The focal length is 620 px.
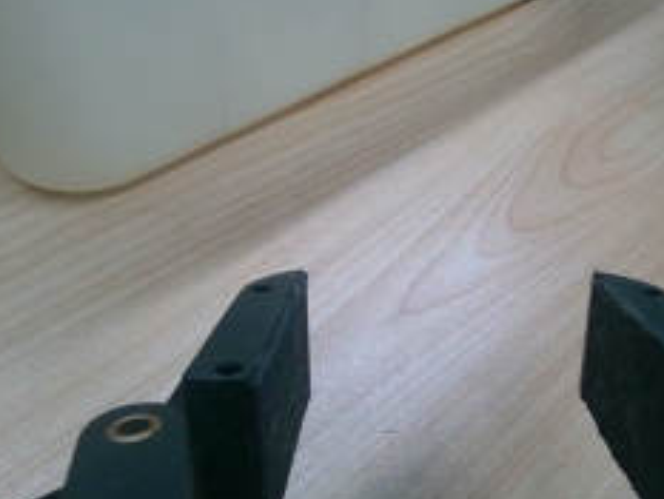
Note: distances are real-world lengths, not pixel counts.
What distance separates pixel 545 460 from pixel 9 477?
0.109 m

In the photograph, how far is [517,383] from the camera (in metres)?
0.140

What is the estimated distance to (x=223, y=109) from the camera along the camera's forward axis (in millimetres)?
190

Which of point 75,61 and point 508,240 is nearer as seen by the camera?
point 75,61

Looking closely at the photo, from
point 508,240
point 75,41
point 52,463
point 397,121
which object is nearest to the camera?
point 52,463

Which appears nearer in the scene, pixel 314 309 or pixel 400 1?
pixel 314 309

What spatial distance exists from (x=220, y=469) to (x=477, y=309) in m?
0.099

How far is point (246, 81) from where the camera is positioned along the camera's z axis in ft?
0.620

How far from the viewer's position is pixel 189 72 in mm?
174

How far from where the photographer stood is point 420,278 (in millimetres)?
163

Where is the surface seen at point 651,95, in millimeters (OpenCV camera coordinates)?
(122, -59, 228)

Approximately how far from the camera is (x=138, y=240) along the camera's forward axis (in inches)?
6.73

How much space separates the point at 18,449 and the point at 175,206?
0.249ft

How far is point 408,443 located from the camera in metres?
0.130

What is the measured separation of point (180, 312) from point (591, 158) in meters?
0.138

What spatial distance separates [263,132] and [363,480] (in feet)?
0.396

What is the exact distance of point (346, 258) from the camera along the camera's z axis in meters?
0.167

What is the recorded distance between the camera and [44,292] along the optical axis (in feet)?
0.520

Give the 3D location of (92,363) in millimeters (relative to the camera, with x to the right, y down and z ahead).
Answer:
(-54, 26, 144)

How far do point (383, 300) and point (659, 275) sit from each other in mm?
78

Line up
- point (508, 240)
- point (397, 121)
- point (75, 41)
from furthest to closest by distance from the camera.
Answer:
point (397, 121), point (508, 240), point (75, 41)

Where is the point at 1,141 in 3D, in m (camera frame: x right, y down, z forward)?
(-0.084, -0.027, 0.168)
